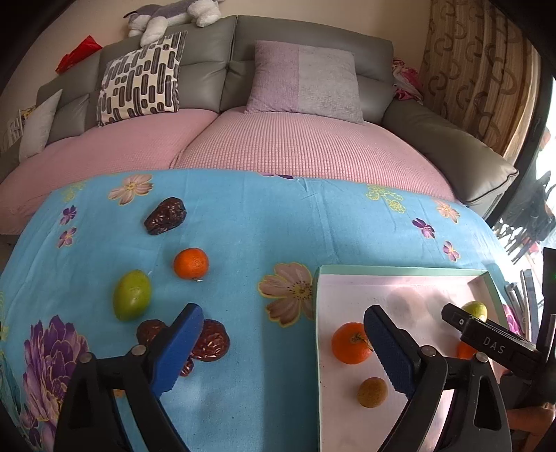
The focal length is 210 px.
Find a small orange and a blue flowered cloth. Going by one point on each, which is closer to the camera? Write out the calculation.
Small orange: at (191, 261), depth ≈ 18.6 cm
Blue flowered cloth: at (265, 231), depth ≈ 25.5 cm
Compare the depths: 18.6 < 25.5
Answer: small orange
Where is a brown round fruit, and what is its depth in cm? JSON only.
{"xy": [373, 389], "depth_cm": 12.6}
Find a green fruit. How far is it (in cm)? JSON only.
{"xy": [132, 294], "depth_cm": 15.4}
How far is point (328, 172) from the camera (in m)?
0.395
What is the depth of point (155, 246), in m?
0.220
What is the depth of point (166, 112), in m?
0.585
